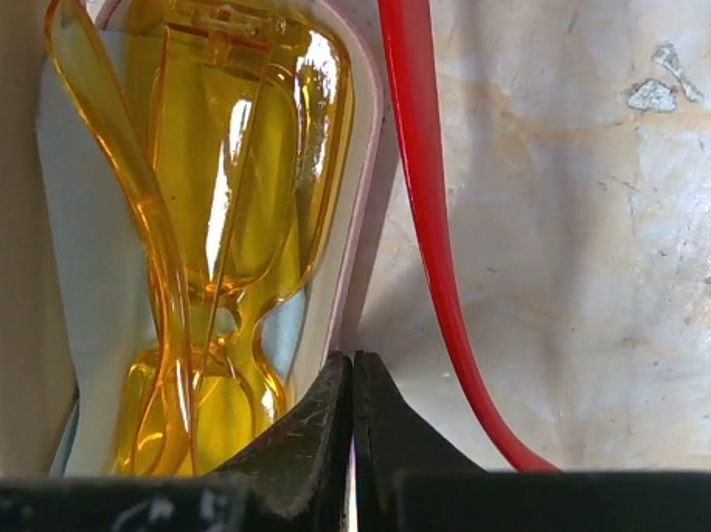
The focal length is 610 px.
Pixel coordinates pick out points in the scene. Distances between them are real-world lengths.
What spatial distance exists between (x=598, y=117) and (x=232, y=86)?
7.5 cm

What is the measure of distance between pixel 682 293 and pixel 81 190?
4.78 inches

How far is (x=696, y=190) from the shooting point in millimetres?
112

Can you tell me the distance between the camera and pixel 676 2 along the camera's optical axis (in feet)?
0.341

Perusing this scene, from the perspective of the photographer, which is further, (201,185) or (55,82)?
(201,185)

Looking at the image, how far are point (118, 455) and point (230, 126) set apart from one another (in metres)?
0.081

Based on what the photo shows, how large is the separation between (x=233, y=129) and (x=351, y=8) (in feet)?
0.115

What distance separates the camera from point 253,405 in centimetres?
14.7

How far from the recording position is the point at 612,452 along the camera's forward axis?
0.135 m

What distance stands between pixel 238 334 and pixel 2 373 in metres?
0.052

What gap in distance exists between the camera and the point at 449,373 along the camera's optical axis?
14.4cm

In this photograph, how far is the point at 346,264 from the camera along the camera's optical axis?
0.139 m

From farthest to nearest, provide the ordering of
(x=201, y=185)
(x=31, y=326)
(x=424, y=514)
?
(x=201, y=185) > (x=31, y=326) > (x=424, y=514)

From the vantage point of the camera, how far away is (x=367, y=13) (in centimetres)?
12.4

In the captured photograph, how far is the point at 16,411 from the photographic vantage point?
106mm

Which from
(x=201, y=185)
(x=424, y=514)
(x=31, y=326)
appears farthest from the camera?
(x=201, y=185)

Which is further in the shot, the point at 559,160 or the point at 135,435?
the point at 135,435

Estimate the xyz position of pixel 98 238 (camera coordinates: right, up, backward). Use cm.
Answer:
(-5.4, 0.6, -12.9)

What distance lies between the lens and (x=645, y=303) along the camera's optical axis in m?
0.122

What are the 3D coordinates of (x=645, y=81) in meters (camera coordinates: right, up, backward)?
(0.053, 0.034, -0.110)

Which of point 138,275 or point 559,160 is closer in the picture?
point 559,160

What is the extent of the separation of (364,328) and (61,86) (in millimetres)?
82

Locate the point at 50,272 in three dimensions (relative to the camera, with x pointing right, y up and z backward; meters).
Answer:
(-0.058, -0.001, -0.117)
